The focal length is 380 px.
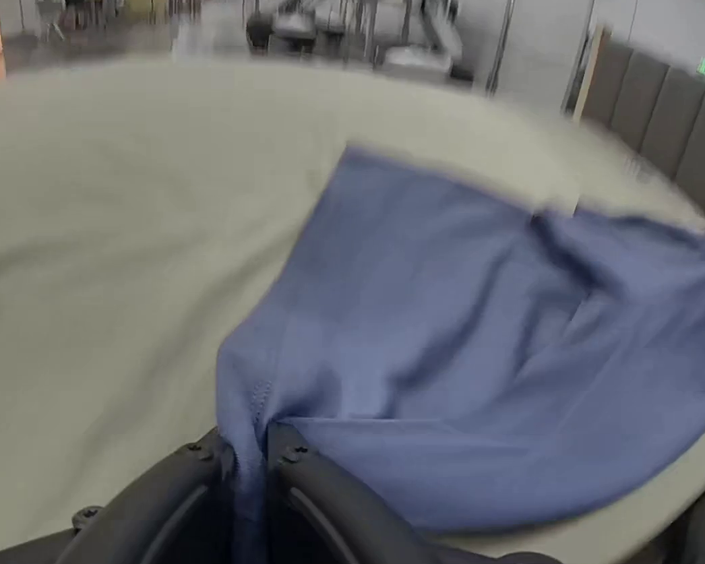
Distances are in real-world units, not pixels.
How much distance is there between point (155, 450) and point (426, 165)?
48.4cm

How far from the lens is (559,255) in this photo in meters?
0.400

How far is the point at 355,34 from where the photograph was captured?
430.4 cm

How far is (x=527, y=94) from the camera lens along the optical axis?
2877mm

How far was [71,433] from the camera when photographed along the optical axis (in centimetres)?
16.1

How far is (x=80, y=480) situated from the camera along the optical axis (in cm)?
14.5

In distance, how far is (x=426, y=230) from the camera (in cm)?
34.7

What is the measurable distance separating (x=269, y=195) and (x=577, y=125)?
130.4 cm

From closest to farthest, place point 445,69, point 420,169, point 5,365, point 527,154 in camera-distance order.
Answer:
point 5,365, point 420,169, point 527,154, point 445,69

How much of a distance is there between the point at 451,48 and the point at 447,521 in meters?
2.956

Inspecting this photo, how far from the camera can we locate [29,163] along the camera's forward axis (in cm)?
34.7

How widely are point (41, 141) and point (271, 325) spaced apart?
47.9 centimetres

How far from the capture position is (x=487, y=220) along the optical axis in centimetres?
41.2

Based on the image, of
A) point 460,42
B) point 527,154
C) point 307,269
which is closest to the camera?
point 307,269

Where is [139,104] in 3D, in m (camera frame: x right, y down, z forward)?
(-0.356, -0.315, 0.544)

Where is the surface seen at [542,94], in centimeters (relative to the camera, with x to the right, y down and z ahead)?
(162.9, -145.8, 270.1)

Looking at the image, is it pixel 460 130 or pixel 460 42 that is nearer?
pixel 460 130

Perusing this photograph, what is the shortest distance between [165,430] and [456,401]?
0.161 m

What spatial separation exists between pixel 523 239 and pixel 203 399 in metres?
0.361

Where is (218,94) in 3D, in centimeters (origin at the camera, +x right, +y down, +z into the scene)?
(-24.0, -35.9, 63.4)

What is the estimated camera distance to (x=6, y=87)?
2.051ft

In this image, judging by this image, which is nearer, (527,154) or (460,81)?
(527,154)

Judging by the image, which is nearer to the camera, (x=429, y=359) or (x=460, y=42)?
(x=429, y=359)
